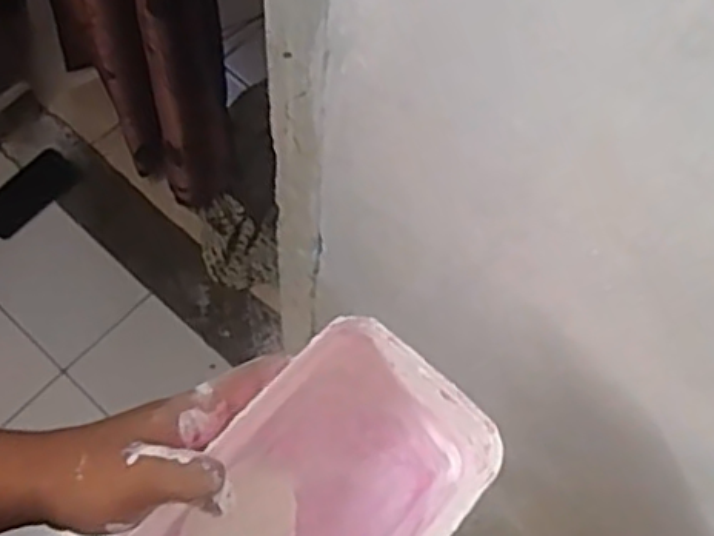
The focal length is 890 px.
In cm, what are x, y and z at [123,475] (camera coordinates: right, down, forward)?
(-10.1, 8.9, 38.3)

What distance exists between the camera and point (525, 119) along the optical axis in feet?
1.344

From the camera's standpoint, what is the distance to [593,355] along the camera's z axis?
1.750 ft

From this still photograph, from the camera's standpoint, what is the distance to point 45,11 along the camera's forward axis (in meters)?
1.531

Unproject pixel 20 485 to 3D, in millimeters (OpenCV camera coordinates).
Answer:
(-150, 97, 394)

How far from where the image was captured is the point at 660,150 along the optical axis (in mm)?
359

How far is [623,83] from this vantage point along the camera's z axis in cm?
34.8

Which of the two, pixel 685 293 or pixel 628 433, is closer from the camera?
pixel 685 293

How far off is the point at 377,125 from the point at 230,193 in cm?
104.2

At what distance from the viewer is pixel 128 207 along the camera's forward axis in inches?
59.55

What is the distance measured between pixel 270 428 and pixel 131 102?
3.040ft

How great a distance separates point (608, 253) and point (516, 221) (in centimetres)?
6.1

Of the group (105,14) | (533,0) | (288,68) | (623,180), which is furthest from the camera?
(105,14)

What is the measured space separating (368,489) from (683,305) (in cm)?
19.0

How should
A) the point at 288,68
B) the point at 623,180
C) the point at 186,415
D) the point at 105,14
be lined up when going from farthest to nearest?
the point at 105,14, the point at 288,68, the point at 186,415, the point at 623,180

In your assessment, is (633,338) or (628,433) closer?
(633,338)

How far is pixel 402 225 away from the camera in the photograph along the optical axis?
60.4cm

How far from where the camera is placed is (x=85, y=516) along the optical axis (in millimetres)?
390

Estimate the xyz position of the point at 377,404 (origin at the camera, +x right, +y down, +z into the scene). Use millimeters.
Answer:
(12, 76, 495)

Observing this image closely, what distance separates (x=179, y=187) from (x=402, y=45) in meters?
1.076

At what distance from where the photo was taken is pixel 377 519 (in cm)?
47.8

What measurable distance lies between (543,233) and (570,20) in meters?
0.149

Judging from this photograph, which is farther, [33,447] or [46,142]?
[46,142]
